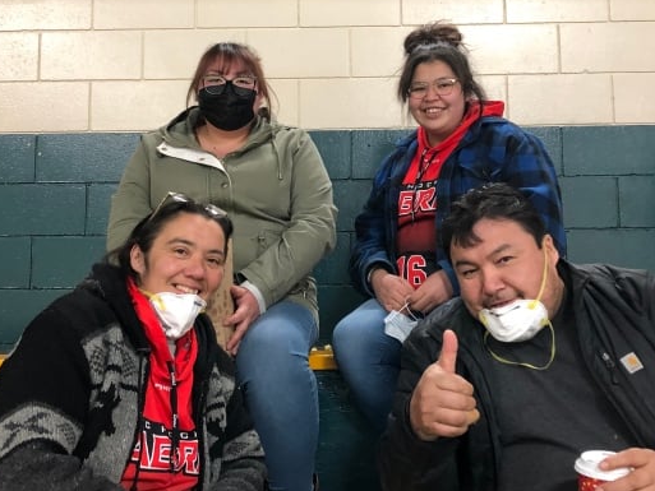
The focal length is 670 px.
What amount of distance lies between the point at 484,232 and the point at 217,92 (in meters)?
1.03

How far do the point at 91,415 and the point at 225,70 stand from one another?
1160 mm

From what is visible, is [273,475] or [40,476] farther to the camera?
[273,475]

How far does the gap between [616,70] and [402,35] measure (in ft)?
3.00

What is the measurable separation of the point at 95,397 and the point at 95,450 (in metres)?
0.09

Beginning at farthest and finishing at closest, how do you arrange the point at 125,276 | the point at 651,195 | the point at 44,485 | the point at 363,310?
the point at 651,195 → the point at 363,310 → the point at 125,276 → the point at 44,485

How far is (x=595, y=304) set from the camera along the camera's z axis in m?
1.32

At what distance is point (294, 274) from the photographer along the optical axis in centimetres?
188

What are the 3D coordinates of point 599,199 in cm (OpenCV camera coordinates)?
(112, -19, 273)

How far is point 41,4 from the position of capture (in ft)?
9.75

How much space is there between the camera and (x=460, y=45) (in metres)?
2.11

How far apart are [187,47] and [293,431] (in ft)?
6.28

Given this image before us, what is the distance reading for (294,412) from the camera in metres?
1.61

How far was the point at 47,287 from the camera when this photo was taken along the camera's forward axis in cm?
283

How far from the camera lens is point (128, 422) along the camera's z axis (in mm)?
1246

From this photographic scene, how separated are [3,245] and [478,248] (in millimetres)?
2244

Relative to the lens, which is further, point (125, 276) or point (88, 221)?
point (88, 221)

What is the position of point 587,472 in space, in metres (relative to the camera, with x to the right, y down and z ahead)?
(0.40, 0.35, 1.01)

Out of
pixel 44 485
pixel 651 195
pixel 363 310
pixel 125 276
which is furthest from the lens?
pixel 651 195

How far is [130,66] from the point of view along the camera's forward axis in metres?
2.91

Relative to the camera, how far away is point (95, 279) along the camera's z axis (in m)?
1.33

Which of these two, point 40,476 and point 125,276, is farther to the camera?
point 125,276

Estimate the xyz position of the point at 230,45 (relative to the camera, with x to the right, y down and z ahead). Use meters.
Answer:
(-0.29, -0.61, 2.06)
